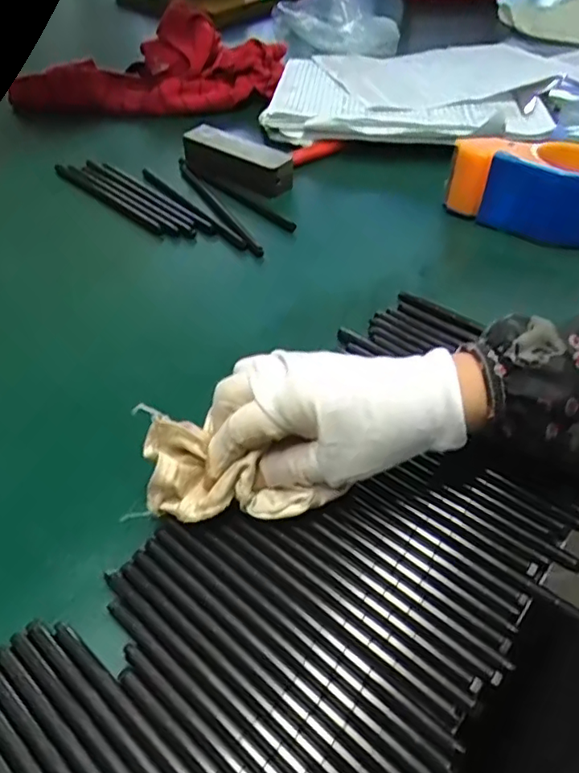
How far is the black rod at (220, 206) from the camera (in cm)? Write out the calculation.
Endpoints: (179, 163), (261, 256)
Actual size: about 11.5 cm
Size in pixels = sqrt((261 - 179)^2 + (256 - 163)^2) = 124 px
Focal length: about 580 px
Distance = focal length * actual size / size in pixels = 580 * 11.5 / 124 = 53.8 cm
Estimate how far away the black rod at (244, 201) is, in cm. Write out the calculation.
Endpoints: (206, 177), (294, 231)
Actual size: about 9.7 cm
Size in pixels = sqrt((294 - 206)^2 + (231 - 177)^2) = 103 px
Distance = focal length * actual size / size in pixels = 580 * 9.7 / 103 = 54.6 cm
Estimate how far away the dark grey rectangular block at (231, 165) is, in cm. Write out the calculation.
Endpoints: (182, 143), (292, 177)
Actual size: about 11.3 cm
Size in pixels = sqrt((292 - 182)^2 + (177 - 143)^2) = 115 px
Distance = focal length * actual size / size in pixels = 580 * 11.3 / 115 = 57.0 cm
